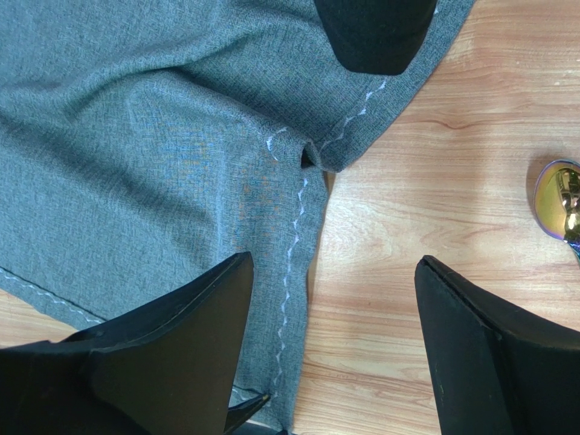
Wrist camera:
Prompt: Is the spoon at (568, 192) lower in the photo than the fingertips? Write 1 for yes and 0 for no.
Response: 0.

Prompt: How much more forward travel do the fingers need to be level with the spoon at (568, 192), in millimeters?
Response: Estimated 59 millimeters.

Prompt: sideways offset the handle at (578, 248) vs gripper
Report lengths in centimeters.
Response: 14 centimeters to the right, roughly.

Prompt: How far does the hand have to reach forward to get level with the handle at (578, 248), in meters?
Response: Roughly 0.05 meters ahead of the tips.

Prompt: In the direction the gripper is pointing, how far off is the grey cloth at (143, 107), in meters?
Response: 0.18 meters or so.

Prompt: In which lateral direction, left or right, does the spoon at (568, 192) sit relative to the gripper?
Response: From what I can see, right.

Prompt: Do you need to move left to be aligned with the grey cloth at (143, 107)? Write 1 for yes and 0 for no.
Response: 1

